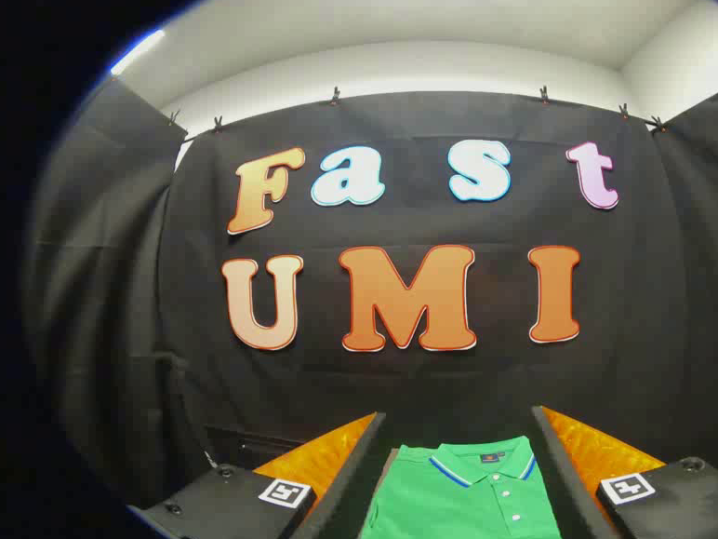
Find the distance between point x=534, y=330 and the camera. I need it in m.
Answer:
roughly 0.723 m
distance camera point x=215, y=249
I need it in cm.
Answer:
roughly 96.4 cm
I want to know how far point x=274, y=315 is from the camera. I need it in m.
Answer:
roughly 0.887 m
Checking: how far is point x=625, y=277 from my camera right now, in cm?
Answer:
roughly 66.3 cm
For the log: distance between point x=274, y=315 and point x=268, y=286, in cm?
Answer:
roughly 10.0 cm
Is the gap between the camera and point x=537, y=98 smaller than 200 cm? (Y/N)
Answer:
Y
